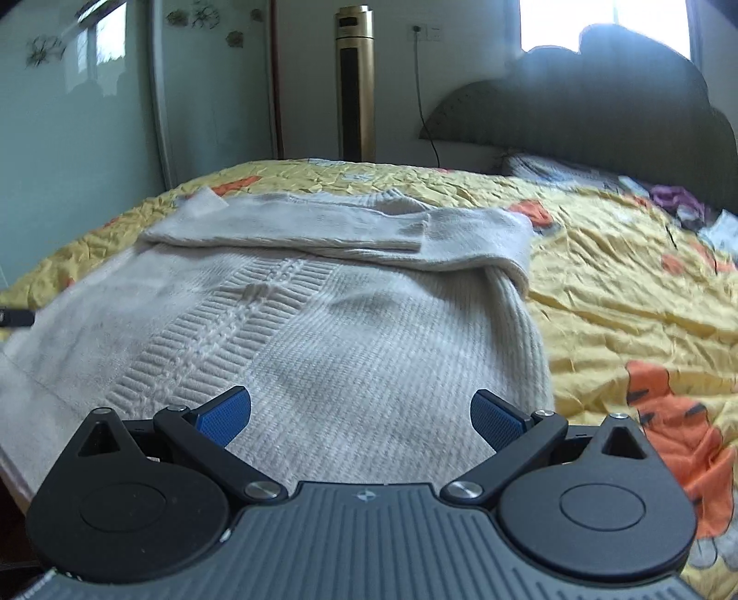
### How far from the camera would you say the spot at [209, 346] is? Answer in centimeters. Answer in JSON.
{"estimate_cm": 23.6}

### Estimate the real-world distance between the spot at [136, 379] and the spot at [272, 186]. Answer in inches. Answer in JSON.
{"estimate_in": 20.9}

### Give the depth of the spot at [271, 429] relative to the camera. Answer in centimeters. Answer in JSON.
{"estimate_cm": 18.0}

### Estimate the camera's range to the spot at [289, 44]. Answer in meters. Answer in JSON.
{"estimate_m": 1.347}

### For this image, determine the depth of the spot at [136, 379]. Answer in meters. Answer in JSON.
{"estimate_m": 0.204}

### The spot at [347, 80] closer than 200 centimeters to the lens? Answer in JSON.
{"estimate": true}

